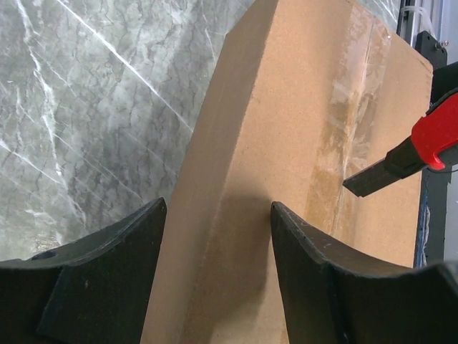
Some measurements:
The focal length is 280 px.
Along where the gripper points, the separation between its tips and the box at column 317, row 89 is 0.074 metres.
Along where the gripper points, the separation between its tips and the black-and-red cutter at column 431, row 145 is 0.015 metres.
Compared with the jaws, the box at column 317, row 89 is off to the right.
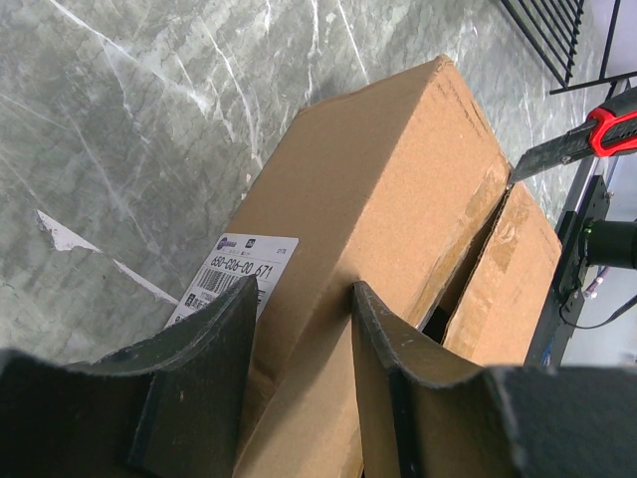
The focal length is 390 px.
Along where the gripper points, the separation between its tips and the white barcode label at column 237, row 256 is 0.034 metres.
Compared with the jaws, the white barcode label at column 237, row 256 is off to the left.
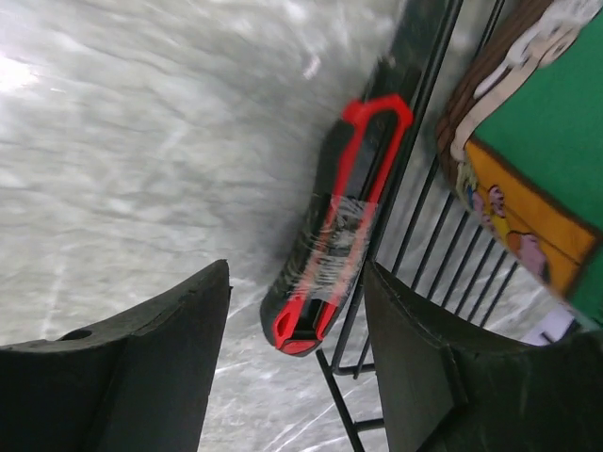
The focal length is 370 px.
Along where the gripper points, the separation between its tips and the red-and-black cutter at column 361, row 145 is 0.037 metres.
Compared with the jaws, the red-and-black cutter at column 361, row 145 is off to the right.
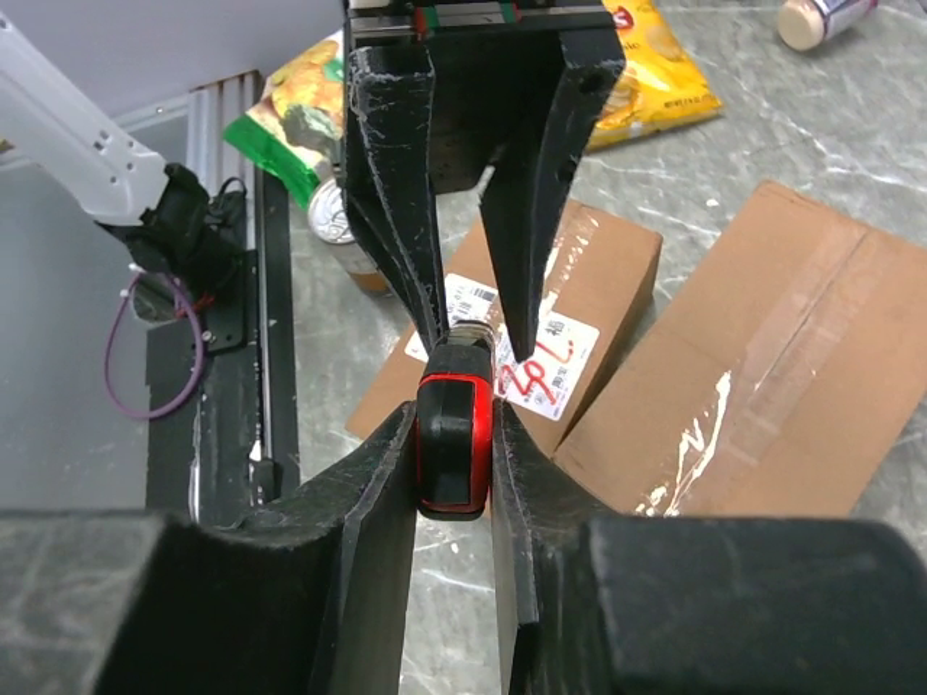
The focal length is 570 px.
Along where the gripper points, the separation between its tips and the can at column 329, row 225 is 0.310 metres.
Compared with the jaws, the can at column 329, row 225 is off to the left.
